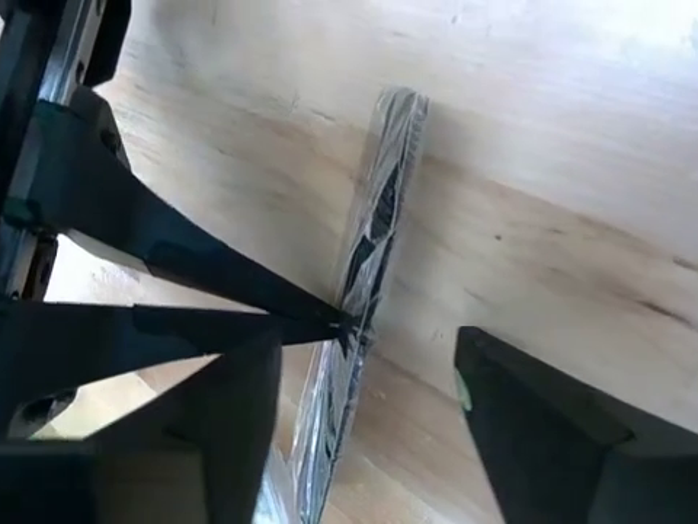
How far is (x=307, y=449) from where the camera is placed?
0.498 feet

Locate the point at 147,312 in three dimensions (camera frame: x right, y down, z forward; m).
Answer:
(-0.047, 0.012, 0.109)

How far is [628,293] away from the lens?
0.10 meters

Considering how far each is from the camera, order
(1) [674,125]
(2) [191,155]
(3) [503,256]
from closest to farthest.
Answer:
1. (1) [674,125]
2. (3) [503,256]
3. (2) [191,155]

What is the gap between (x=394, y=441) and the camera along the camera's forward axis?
0.14m

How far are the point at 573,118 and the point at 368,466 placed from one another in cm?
10.8

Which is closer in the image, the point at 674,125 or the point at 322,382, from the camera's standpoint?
the point at 674,125

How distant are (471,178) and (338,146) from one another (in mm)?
37

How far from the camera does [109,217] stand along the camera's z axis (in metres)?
0.10

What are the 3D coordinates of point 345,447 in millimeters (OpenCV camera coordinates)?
(-1, 57, 145)

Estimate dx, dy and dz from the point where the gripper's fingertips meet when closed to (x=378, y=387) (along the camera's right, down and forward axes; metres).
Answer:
(0.003, 0.016, 0.024)

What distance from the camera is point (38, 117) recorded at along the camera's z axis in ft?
0.33

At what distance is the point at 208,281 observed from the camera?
0.12 meters

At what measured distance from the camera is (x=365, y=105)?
118mm

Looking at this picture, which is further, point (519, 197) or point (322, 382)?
point (322, 382)

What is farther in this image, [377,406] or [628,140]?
[377,406]

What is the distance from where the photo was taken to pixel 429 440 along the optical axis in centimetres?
12.8

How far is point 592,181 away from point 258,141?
8.9 centimetres

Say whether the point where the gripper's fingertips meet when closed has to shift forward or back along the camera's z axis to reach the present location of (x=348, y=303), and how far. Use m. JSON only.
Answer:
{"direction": "forward", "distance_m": 0.023}

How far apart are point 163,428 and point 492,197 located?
81 mm

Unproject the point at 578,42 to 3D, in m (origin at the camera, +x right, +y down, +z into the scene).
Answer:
(0.043, -0.041, 0.091)

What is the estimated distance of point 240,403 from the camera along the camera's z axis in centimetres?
7.2

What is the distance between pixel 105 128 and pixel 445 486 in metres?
0.13

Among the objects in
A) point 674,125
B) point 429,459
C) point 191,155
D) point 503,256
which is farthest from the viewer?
point 191,155

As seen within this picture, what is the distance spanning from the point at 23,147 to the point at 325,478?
0.401ft

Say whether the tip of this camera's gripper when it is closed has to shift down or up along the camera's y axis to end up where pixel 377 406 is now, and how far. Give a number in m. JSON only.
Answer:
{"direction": "down", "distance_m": 0.022}

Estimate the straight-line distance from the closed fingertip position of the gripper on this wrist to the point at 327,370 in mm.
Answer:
36
